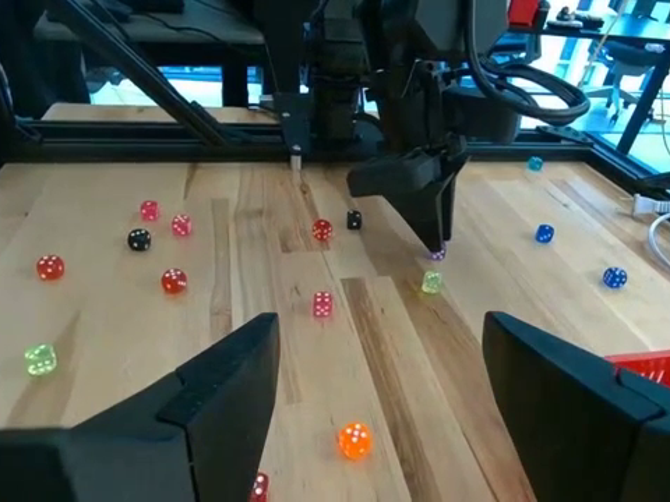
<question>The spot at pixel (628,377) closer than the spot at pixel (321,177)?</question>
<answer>yes</answer>
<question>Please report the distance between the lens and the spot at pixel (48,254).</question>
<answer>roughly 0.365 m</answer>
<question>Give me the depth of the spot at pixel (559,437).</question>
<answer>roughly 0.074 m</answer>
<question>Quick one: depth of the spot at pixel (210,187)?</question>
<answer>roughly 0.477 m</answer>
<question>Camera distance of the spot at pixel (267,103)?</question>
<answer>roughly 0.661 m</answer>
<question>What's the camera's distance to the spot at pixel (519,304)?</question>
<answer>roughly 0.369 m</answer>
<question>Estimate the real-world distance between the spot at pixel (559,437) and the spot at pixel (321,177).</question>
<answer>roughly 0.462 m</answer>
